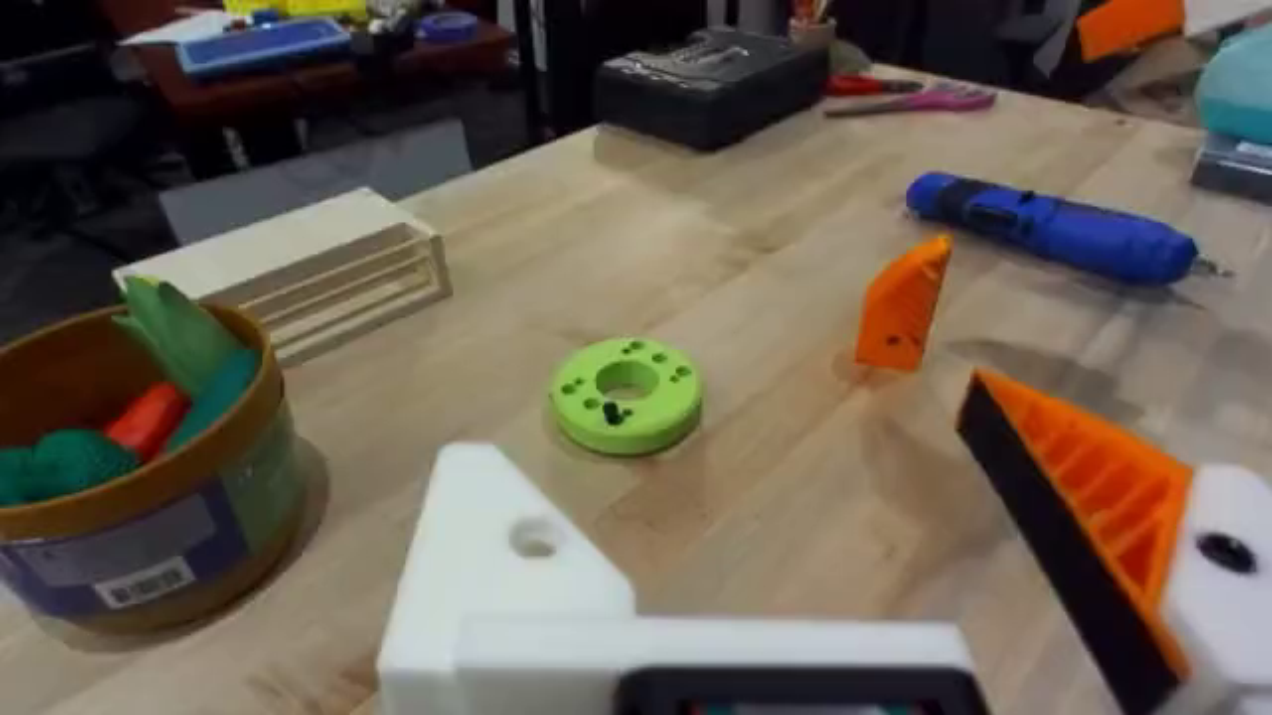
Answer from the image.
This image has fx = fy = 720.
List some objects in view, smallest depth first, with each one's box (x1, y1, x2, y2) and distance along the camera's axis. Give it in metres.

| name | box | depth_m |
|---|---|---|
| brown round basket | [0, 306, 304, 632] | 0.292 |
| green toy vegetable | [0, 429, 139, 506] | 0.292 |
| green toy vegetable | [113, 276, 242, 395] | 0.336 |
| red toy vegetable | [105, 383, 189, 463] | 0.345 |
| orange plastic wedge | [855, 234, 950, 371] | 0.432 |
| green round disc | [549, 338, 702, 455] | 0.442 |
| wooden box | [113, 189, 451, 365] | 0.492 |
| blue electric screwdriver | [906, 173, 1230, 286] | 0.510 |
| black box | [1191, 133, 1272, 205] | 0.625 |
| black box | [594, 28, 829, 151] | 0.723 |
| pink scissors | [825, 83, 996, 117] | 0.830 |
| blue tray | [177, 18, 350, 79] | 1.363 |

